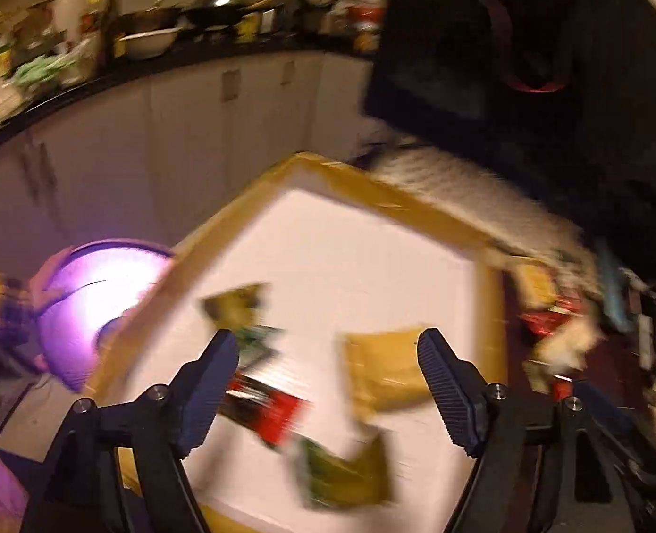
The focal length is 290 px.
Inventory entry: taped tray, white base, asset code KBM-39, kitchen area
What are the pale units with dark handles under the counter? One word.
Cabinets
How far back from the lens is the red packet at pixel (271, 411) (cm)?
Approximately 15.0 centimetres.
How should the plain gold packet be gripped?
Gently, without crushing it
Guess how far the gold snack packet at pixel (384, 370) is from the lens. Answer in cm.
Approximately 17.2 centimetres.
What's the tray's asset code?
The tray's asset code is KBM-39.
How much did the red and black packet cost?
The photo can't tell me what it cost.
